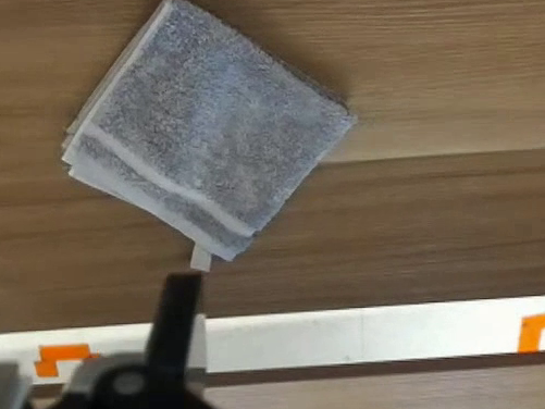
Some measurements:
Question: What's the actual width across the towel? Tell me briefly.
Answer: To fit around the towel, the fingers should spread 16.2 centimetres.

